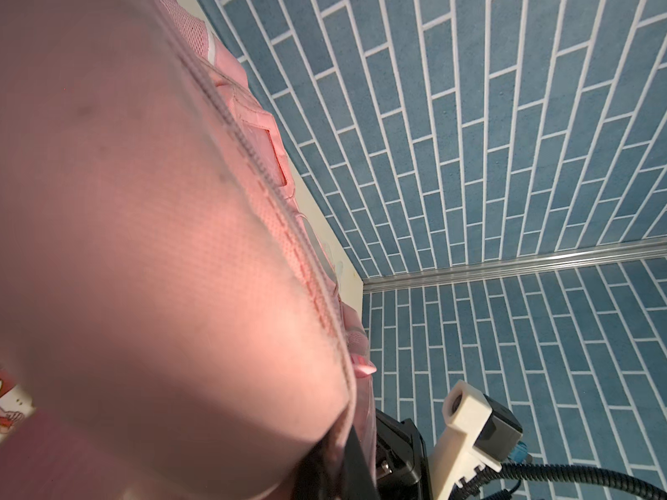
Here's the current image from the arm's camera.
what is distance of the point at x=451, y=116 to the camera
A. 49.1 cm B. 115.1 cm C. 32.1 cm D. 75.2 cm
A
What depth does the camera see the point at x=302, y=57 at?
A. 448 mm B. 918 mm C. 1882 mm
A
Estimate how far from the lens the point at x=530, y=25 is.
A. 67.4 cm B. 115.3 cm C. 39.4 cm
C
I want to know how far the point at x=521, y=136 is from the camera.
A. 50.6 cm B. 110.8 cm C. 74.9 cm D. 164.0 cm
A
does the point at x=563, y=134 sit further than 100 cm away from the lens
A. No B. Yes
A
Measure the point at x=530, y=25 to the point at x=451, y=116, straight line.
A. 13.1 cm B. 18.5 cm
A
